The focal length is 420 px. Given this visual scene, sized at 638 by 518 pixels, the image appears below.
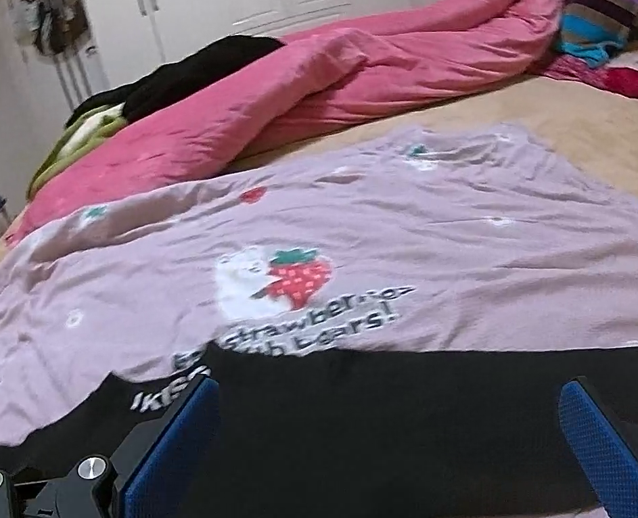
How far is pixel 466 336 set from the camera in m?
0.334

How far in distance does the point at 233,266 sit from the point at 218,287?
40mm

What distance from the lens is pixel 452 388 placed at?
0.293 m

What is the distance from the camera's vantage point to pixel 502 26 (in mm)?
962

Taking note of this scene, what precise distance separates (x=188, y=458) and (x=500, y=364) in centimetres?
27.3

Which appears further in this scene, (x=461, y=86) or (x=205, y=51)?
(x=205, y=51)

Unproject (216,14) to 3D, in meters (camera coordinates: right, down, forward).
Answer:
(-0.672, -1.451, 2.141)

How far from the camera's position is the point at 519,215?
452mm

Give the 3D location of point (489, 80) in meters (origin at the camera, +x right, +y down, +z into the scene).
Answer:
(0.411, -0.453, 0.908)

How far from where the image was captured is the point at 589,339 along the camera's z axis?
286 millimetres

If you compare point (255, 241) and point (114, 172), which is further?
point (114, 172)

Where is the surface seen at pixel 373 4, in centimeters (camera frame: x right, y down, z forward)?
(27.9, -161.2, 226.0)

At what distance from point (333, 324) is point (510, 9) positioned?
3.877 feet

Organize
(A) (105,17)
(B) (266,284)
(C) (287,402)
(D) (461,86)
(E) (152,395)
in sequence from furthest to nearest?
(A) (105,17) > (D) (461,86) > (B) (266,284) > (E) (152,395) > (C) (287,402)

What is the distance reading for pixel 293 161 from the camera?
0.778 m

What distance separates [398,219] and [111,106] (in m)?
1.006

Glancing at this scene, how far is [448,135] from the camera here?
641mm

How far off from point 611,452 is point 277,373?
0.306 metres

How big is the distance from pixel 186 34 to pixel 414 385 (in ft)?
8.321

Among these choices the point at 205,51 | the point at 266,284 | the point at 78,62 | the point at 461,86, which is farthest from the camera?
the point at 78,62

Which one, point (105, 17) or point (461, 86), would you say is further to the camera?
point (105, 17)

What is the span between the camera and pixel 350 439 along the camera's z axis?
280 mm

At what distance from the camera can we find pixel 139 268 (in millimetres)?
571
